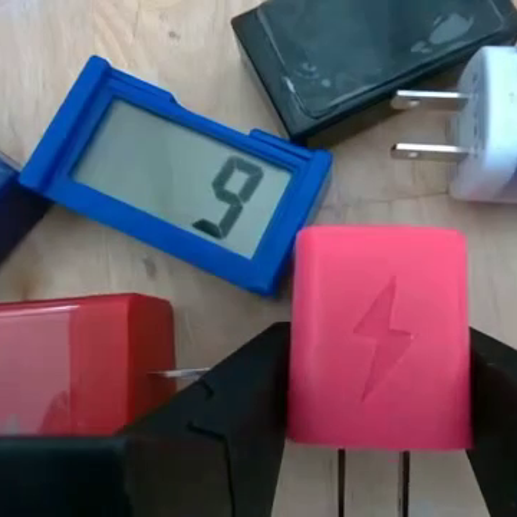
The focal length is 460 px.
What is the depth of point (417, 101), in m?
0.107
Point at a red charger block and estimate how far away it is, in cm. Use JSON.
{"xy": [381, 354], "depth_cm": 8.0}
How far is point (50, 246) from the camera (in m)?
0.116
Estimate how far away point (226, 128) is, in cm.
10.7
